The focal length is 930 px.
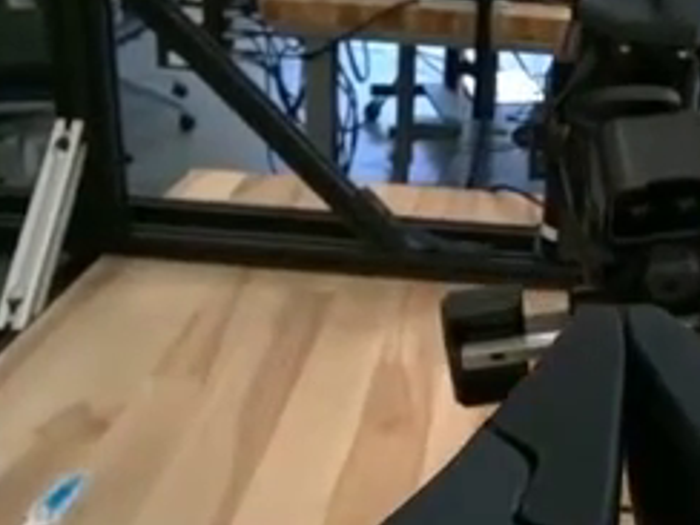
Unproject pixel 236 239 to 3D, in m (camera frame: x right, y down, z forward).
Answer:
(-0.082, -0.019, 0.750)

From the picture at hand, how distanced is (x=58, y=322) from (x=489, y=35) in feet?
3.689

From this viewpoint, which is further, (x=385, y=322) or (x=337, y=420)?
(x=385, y=322)

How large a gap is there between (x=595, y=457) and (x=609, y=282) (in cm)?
28.6

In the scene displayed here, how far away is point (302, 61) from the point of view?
1.847 meters

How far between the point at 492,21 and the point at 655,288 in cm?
135.8

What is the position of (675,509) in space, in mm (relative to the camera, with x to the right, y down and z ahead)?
(29, 22, 80)

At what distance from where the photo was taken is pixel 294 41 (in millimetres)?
1829

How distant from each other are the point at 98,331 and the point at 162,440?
135 mm

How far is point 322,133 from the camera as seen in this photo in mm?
1822

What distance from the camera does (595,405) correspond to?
7.7 cm

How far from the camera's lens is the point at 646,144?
322mm

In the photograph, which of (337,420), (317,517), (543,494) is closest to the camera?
(543,494)

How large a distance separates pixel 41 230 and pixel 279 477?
0.932ft

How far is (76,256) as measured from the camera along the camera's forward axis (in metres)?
0.756

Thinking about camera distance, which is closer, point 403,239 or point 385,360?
point 385,360

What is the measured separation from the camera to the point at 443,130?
299.2 cm

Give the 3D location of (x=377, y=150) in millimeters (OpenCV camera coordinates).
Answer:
(94, -355, 2993)

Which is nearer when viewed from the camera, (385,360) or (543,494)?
(543,494)

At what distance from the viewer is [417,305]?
2.251 feet

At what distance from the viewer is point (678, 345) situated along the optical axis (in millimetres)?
89

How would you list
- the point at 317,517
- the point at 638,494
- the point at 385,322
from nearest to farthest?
the point at 638,494 < the point at 317,517 < the point at 385,322

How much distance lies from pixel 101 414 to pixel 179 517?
10.6cm
